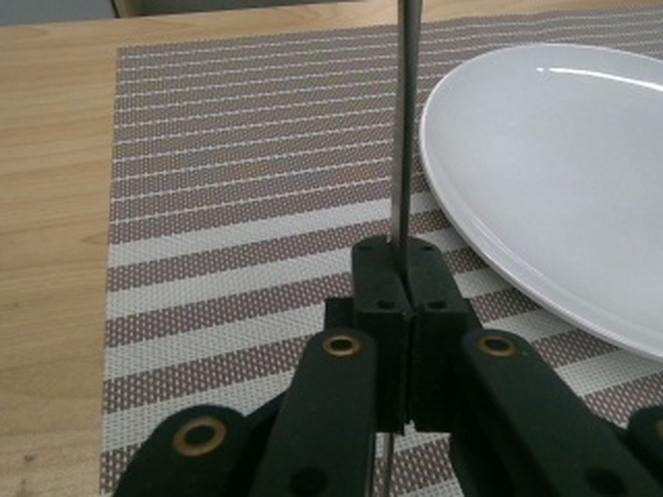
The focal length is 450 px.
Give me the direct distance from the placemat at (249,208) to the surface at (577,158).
6.3 inches

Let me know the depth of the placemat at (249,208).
Around 7.7 inches.

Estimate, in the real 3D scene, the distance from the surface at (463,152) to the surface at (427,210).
Approximately 1.4 inches.

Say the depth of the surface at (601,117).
Depth: 9.3 inches.

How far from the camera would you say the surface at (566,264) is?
It's roughly 6.9 inches from the lens.

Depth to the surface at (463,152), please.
8.2 inches, roughly.

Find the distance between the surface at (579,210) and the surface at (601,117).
Roughly 3.0 inches.

